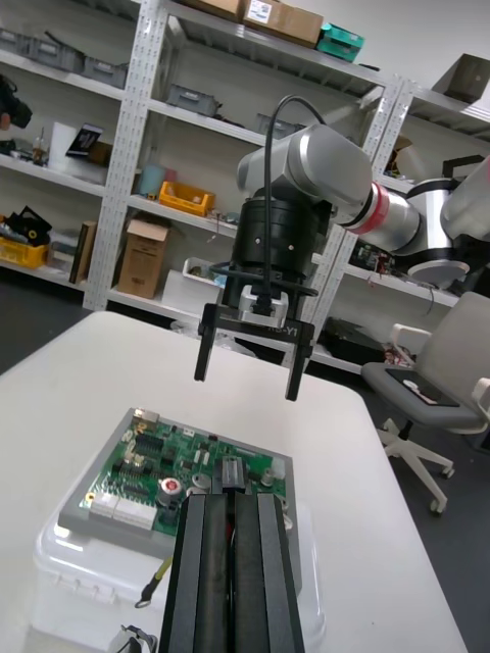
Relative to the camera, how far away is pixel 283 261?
0.381 m

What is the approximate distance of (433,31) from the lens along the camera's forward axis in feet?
7.708

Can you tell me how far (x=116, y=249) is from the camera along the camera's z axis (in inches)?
98.95

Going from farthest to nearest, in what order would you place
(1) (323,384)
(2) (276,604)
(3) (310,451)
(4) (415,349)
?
1. (4) (415,349)
2. (1) (323,384)
3. (3) (310,451)
4. (2) (276,604)

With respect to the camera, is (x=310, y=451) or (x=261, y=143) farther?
(x=261, y=143)

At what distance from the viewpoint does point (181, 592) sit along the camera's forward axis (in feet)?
0.260

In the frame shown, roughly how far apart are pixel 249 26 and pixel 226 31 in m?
0.124

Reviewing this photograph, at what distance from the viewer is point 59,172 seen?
2.446 m

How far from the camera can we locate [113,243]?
250.0 centimetres

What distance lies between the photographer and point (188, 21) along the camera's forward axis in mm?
2058

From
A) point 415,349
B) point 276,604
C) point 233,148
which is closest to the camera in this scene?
point 276,604

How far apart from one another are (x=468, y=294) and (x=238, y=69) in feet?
6.130

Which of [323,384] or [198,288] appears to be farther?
[198,288]

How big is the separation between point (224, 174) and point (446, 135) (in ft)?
4.736

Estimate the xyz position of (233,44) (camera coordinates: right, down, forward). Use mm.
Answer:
(-46, -1554, 2189)

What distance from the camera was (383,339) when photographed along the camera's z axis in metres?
2.919

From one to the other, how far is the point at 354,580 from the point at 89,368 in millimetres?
577

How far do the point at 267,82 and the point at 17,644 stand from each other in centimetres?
276.1

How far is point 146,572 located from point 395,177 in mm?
2609

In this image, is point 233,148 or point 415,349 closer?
point 415,349

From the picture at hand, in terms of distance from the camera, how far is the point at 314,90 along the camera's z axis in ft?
7.991

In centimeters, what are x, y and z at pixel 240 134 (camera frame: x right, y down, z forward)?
(-0.7, -109.2, 227.7)

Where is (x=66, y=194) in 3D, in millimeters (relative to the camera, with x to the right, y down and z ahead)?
(-1173, -879, 2673)
